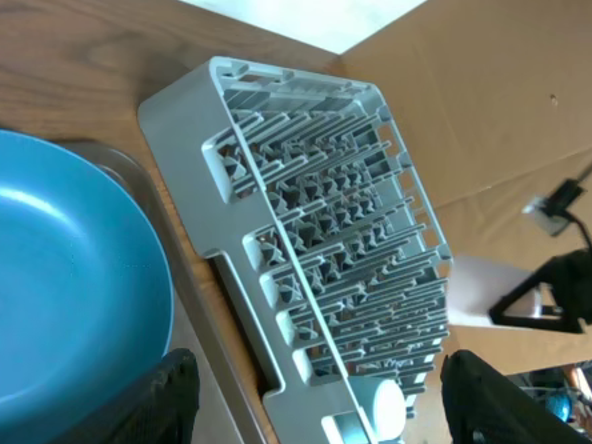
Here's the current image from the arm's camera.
Q1. Which is closest to the camera between the spot at (8, 179) and the spot at (255, 342)?
A1. The spot at (8, 179).

Q2. Which is closest to the camera between the spot at (352, 18) and the spot at (275, 398)?
A2. The spot at (275, 398).

Q3. How distant is the spot at (219, 110) from the spot at (352, 18)? [inches]
A3. 22.7 in.

Q4. For this image, determine the depth of the spot at (219, 110). [inches]
A4. 15.7 in.

Q5. what is distance of the spot at (488, 271) to the camera
[inches]
A5. 16.7 in.

